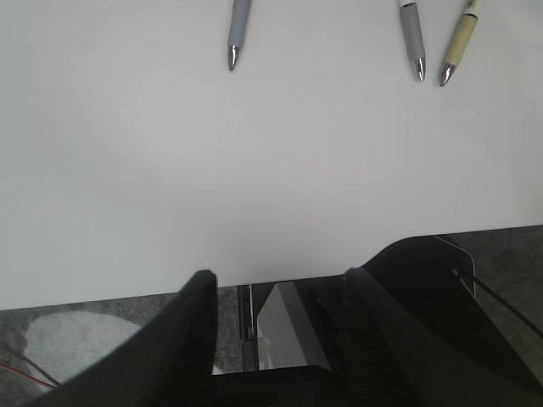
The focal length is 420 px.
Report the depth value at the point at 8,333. 106.3 cm
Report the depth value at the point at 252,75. 30.4 cm
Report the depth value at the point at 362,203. 31.9 cm
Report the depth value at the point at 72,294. 30.1 cm
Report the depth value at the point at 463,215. 32.9 cm
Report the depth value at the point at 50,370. 108.0 cm
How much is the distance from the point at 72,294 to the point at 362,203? 22.2 cm
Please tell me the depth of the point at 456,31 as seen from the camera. 31.5 cm
